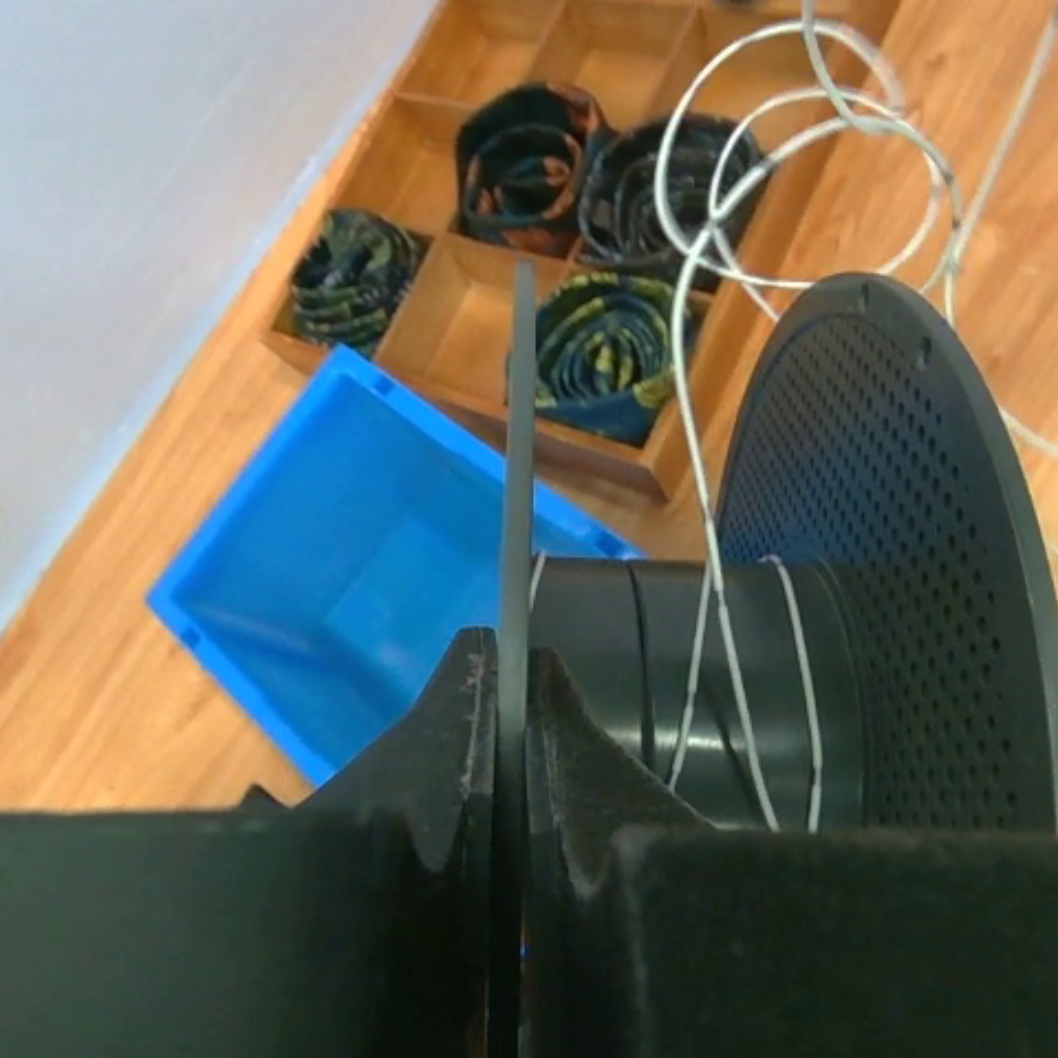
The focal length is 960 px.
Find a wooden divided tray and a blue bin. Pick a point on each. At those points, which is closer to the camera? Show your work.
Wooden divided tray: at (613, 45), depth ~ 57.2 cm
Blue bin: at (333, 571), depth ~ 51.3 cm
Compare the depths: 51.3 < 57.2
Closer: blue bin
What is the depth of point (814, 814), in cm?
16.2
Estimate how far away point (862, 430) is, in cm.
16.7
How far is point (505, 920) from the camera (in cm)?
8.7
